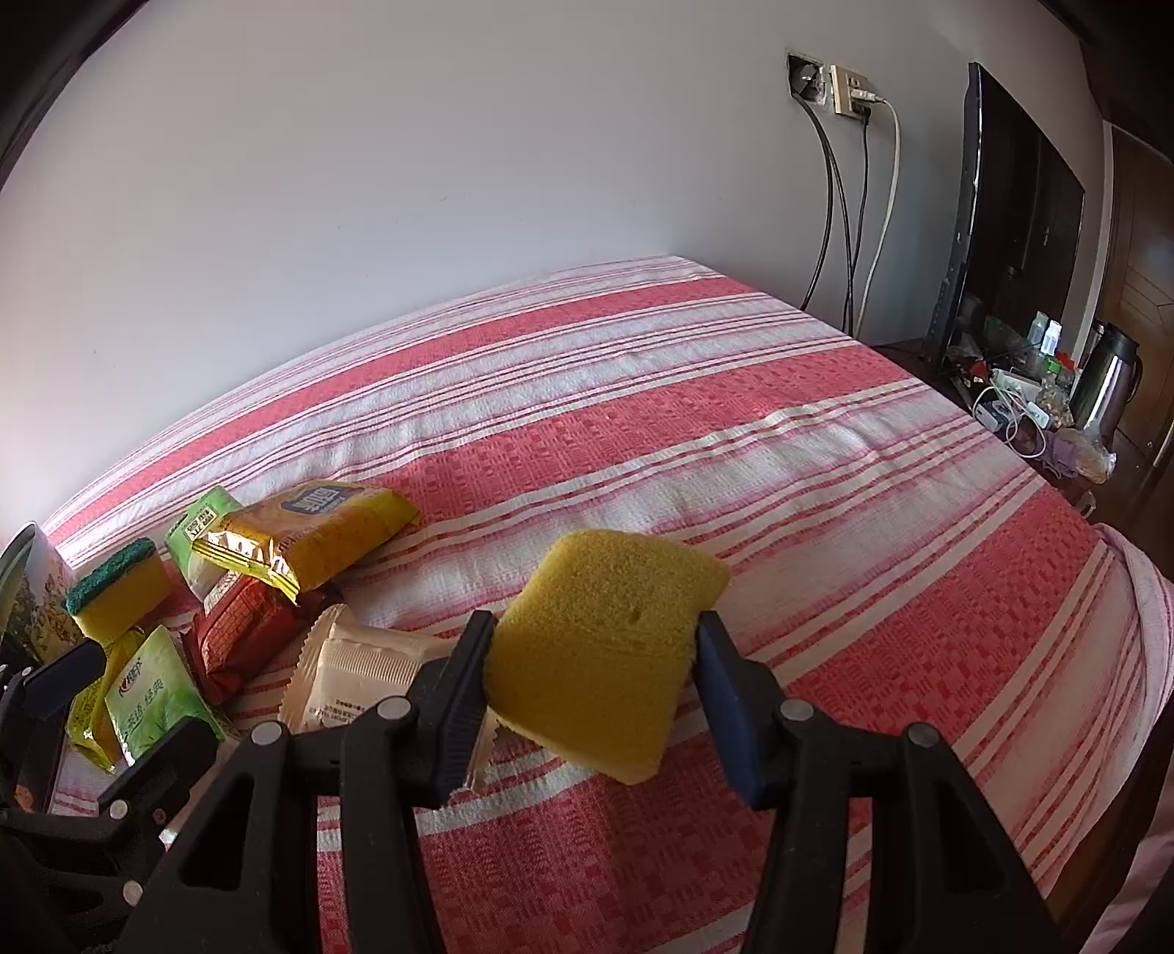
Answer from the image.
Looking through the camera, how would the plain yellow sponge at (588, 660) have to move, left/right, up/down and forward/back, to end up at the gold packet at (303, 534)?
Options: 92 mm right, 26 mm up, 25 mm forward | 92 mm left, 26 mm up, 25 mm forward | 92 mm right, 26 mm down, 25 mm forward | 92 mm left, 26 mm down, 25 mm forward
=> 92 mm left, 26 mm up, 25 mm forward
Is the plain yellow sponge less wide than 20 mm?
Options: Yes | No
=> No
